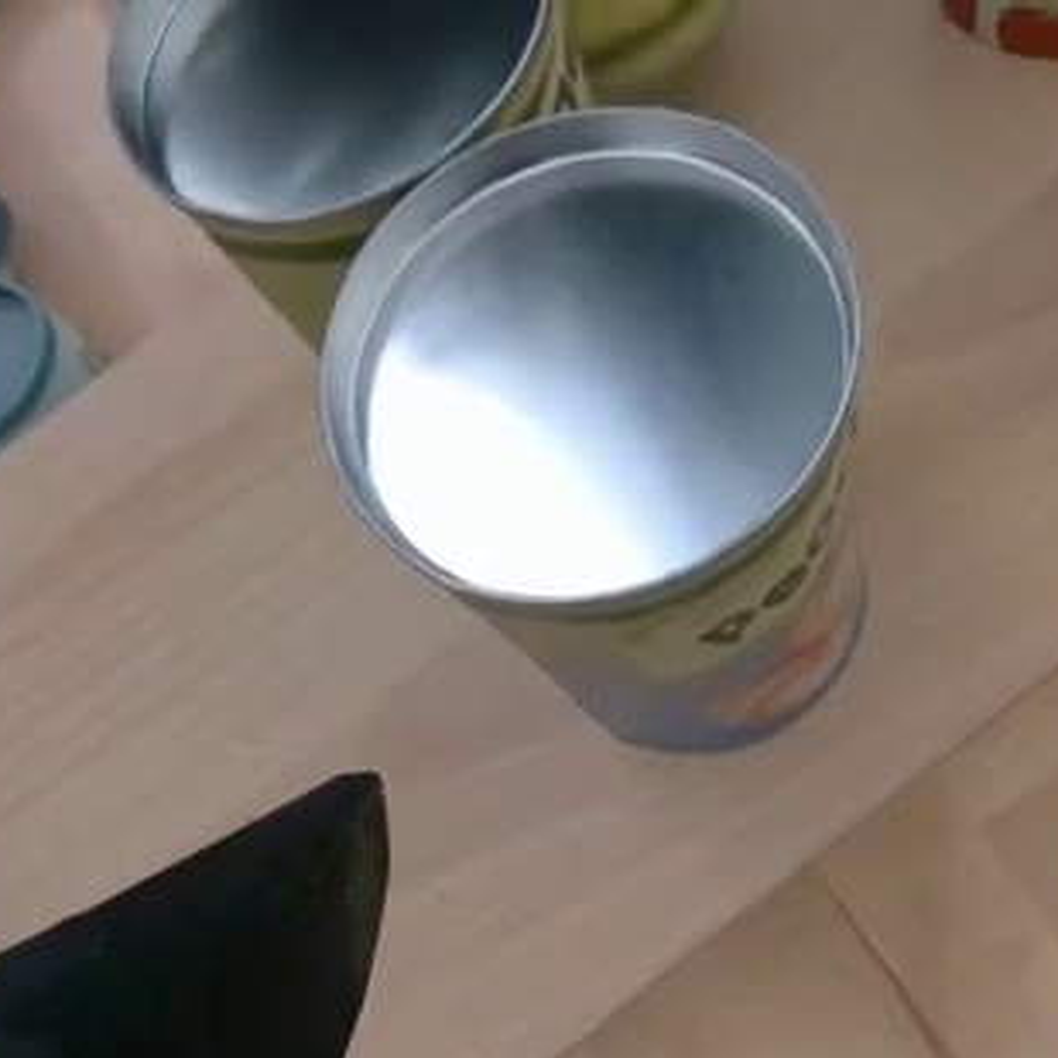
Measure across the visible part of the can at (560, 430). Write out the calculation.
True size: about 6.3 cm
Opposite edges: (327, 434), (851, 427)
Size in pixels = sqrt((851 - 327)^2 + (434 - 427)^2) = 524 px
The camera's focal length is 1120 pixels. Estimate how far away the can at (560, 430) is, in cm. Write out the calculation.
Depth = focal length * true size / size in pixels = 1120 * 6.3 / 524 = 13.5 cm
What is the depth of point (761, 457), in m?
0.128
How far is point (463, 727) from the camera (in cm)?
23.0
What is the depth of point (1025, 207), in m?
0.239
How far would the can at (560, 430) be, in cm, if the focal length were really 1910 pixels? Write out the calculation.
Depth = focal length * true size / size in pixels = 1910 * 6.3 / 524 = 23.0 cm
